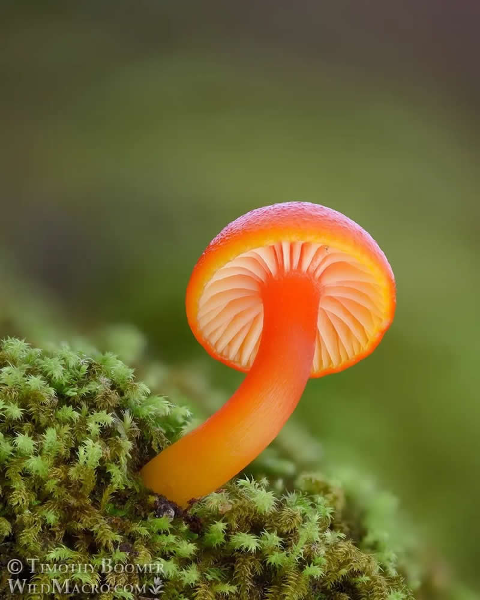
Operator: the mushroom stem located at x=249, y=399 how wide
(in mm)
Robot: 4 millimeters
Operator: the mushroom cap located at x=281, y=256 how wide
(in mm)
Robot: 17 millimeters
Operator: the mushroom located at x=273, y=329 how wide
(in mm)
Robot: 14 millimeters
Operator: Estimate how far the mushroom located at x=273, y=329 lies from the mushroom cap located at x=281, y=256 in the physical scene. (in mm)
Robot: 6 millimeters
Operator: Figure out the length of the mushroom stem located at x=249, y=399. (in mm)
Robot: 20 millimeters
